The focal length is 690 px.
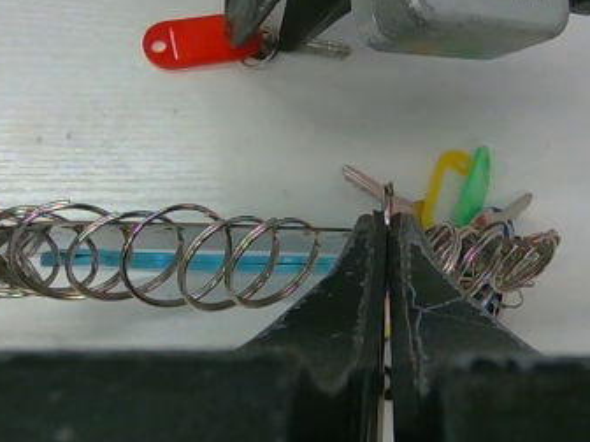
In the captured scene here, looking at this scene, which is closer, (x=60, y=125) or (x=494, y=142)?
(x=60, y=125)

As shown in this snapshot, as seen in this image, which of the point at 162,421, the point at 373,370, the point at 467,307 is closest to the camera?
the point at 162,421

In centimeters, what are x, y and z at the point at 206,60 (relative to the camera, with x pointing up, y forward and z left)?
(6.7, 28.7, 3.6)

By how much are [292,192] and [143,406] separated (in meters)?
0.250

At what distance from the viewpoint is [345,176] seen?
28.9cm

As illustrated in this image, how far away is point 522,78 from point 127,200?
0.189 meters

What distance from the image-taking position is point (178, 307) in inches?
10.42

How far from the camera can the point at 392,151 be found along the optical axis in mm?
296

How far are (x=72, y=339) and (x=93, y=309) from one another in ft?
0.039

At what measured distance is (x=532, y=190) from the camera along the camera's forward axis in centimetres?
30.4

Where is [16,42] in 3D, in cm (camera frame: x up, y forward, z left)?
(7.0, 27.8, 10.7)

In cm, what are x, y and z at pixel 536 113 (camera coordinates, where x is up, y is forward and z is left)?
(5.2, 31.5, -11.6)

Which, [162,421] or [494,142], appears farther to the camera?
[494,142]

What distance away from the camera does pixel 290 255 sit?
0.890ft

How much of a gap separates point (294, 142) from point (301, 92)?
24 mm

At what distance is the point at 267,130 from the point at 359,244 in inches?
6.76

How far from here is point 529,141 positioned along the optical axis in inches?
12.22

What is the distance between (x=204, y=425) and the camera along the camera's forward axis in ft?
0.111

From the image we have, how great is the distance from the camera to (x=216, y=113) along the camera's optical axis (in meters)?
0.286

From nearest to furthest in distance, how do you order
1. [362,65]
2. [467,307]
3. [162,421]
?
[162,421]
[467,307]
[362,65]

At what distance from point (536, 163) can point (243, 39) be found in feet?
0.476

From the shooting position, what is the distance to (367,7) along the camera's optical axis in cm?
13.8

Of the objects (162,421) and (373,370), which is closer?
(162,421)
